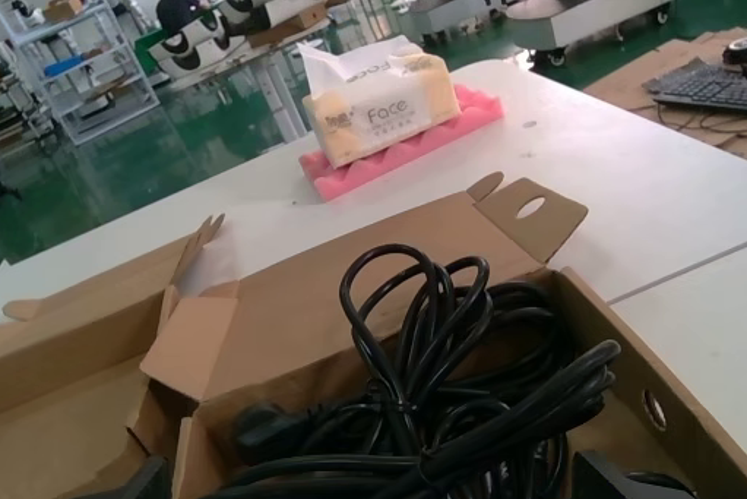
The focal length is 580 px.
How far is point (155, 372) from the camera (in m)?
0.371
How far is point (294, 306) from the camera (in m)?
0.444
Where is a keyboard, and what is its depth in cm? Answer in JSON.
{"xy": [711, 88], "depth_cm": 138.1}
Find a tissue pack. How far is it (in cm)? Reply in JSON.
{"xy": [402, 95], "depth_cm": 62.3}
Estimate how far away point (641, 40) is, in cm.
257.7
